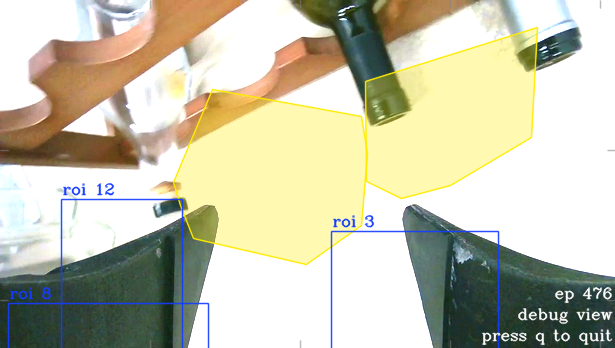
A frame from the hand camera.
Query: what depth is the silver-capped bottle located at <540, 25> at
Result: 16.5 cm.
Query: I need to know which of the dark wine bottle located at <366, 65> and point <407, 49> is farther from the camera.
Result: Point <407, 49>.
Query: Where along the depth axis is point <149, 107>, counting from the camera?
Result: 26.5 cm.
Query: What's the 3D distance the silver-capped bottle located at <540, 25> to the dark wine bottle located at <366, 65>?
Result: 9.4 cm.
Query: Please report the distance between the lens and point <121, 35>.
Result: 16.5 cm.
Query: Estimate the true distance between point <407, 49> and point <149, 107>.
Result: 21.5 cm.
